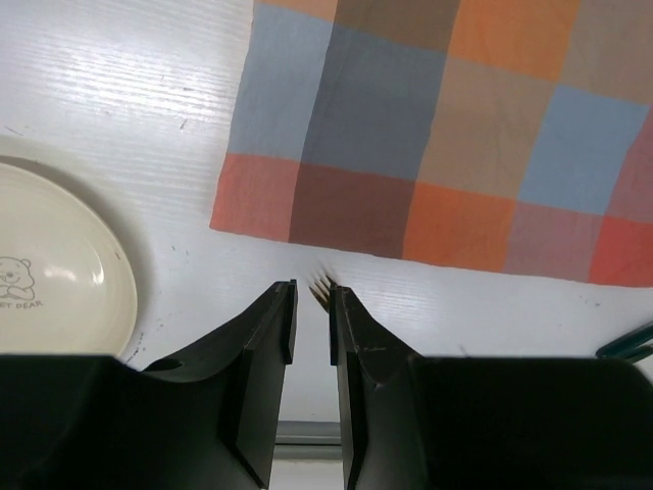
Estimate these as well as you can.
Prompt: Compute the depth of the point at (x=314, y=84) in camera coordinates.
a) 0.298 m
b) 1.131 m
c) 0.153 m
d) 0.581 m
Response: a

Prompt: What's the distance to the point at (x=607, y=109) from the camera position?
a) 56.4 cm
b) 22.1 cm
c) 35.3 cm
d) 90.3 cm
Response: c

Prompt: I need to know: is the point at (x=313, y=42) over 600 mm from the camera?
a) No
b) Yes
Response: a

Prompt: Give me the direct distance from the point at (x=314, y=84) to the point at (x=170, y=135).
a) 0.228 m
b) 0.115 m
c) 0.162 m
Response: b

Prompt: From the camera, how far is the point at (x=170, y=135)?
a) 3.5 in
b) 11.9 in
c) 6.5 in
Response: b

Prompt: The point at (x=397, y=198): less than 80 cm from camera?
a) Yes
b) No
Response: a

